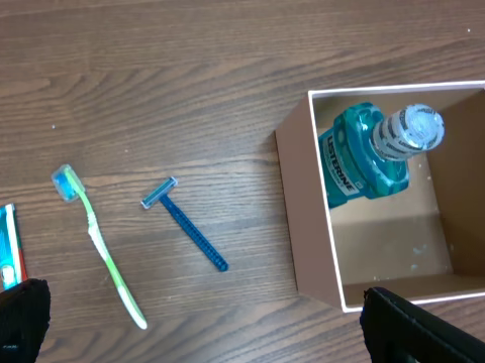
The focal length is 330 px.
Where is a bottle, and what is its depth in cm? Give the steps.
Position in the image: (370, 142)
Opposite edges: (322, 160), (442, 134)
Size in pixels = sqrt((442 - 322)**2 + (160 - 134)**2) = 123 px
Actual size ~ 9.2 cm
Distance from the camera = focal length * actual size / size in pixels = 330 * 9.2 / 123 = 24.7 cm
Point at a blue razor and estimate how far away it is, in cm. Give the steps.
Position in the image: (159, 195)
Opposite edges: (156, 189), (224, 271)
Size in pixels = sqrt((224 - 156)**2 + (271 - 189)**2) = 107 px
Actual size ~ 11.2 cm
Distance from the camera = focal length * actual size / size in pixels = 330 * 11.2 / 107 = 34.5 cm
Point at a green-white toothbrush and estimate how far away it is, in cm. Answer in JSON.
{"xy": [67, 182], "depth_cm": 34.8}
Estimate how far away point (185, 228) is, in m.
0.352
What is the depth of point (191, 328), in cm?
33.9
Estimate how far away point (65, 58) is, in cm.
38.3
